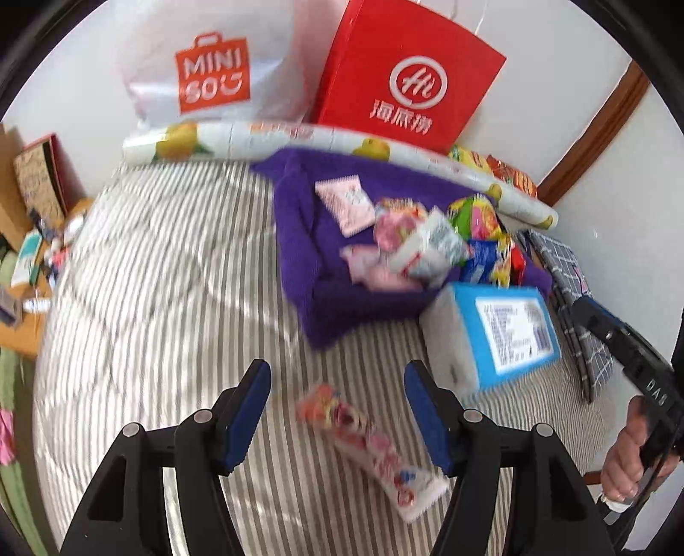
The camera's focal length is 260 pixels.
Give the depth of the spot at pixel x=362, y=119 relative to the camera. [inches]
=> 12.3 in or so.
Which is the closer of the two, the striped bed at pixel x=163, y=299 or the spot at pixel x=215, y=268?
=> The striped bed at pixel x=163, y=299, I think.
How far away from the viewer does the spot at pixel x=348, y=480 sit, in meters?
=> It's roughly 0.153 m from the lens.
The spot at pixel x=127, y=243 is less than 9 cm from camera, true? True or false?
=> false
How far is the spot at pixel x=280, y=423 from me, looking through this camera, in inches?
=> Around 6.5 in.
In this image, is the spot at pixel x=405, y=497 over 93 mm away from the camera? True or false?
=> true
